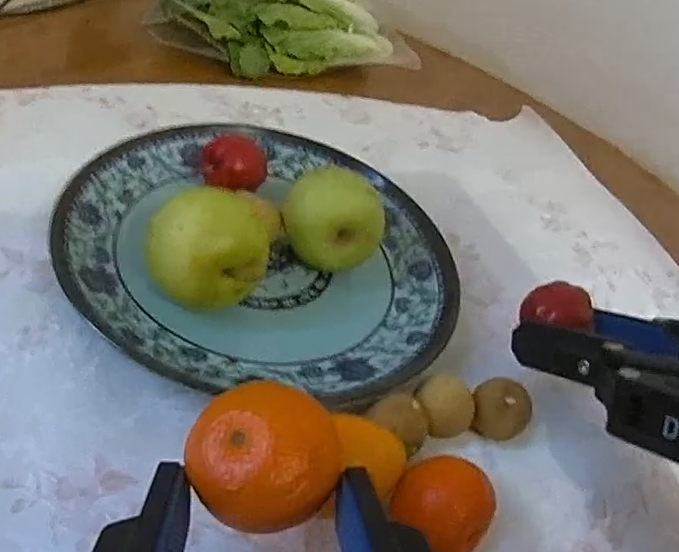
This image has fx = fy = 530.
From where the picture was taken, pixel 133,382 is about 16.7 centimetres away.
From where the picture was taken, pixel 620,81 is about 55.7 centimetres away.
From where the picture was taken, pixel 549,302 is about 20.1 centimetres away.
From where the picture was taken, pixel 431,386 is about 18.4 centimetres away.
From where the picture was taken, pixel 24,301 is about 17.5 centimetres away.
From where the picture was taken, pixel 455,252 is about 28.4 centimetres away.
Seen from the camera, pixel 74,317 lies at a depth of 17.7 centimetres.
